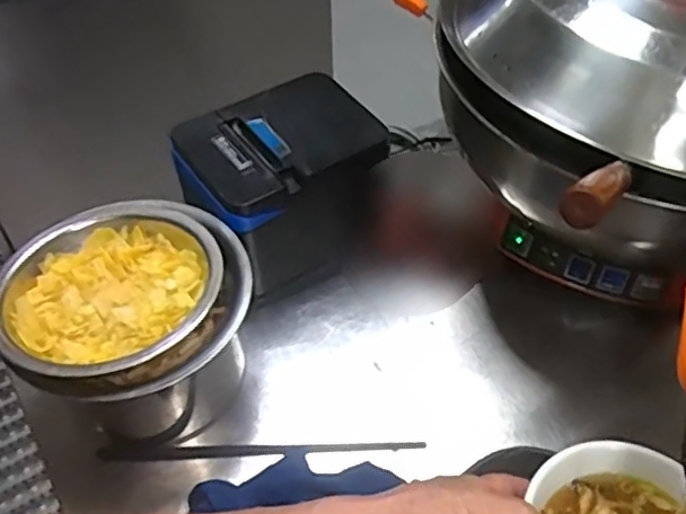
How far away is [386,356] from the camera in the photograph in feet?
2.234

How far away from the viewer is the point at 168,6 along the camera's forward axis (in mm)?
1388

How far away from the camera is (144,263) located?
615 mm

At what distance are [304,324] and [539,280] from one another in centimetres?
25.7

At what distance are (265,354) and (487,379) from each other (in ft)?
0.702

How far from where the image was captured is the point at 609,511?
404mm

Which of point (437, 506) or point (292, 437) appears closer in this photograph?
point (437, 506)

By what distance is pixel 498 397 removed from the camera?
0.649 meters

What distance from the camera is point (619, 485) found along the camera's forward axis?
410mm

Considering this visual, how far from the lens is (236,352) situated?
63.3cm

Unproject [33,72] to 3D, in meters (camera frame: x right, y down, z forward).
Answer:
(-0.557, -0.333, 1.324)

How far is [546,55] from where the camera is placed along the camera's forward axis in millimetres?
594

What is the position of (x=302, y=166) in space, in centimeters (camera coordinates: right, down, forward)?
(-3.6, -8.4, 65.6)

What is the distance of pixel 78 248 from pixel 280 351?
20.2 centimetres

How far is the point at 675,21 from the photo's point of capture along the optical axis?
531 mm

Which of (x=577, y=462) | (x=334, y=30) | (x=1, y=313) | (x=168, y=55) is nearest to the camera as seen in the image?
(x=577, y=462)

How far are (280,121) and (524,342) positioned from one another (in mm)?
353

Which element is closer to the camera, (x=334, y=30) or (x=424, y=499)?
(x=424, y=499)

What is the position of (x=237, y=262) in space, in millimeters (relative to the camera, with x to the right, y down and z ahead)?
(-85, 4, 583)

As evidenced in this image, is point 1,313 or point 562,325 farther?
point 562,325

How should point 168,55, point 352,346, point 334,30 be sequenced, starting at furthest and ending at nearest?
point 334,30, point 168,55, point 352,346

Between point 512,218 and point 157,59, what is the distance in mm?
1000

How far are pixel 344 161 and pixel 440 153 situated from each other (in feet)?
0.815
